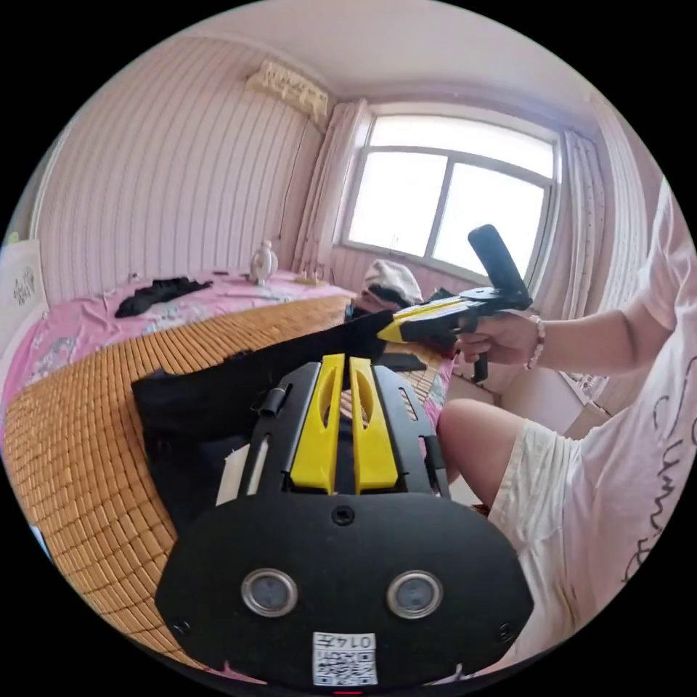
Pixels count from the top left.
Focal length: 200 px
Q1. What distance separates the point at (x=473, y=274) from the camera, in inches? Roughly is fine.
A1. Approximately 62 inches.

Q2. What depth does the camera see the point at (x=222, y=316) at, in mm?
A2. Approximately 730 millimetres.

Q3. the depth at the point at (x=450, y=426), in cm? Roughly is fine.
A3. Approximately 47 centimetres.

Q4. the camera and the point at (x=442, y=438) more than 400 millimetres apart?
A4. Yes.

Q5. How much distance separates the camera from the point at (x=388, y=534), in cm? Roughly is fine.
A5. Approximately 4 centimetres.

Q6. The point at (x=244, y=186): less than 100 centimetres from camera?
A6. No.

